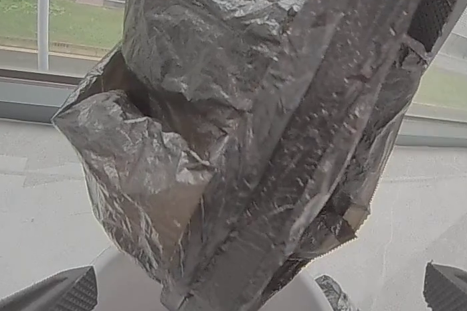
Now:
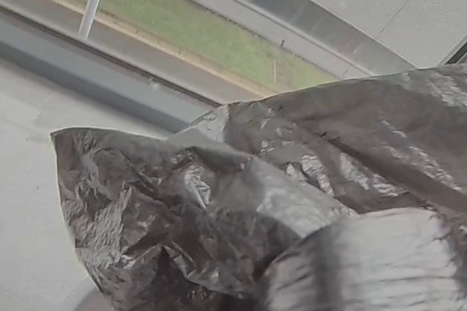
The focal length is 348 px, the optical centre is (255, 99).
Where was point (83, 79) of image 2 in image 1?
[50, 108]
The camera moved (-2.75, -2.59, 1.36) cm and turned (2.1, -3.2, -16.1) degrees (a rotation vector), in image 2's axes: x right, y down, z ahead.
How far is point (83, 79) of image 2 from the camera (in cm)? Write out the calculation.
In image 1: (50, 108)
Lens distortion: too large to triangulate
Depth by eye ~ 60.7 cm
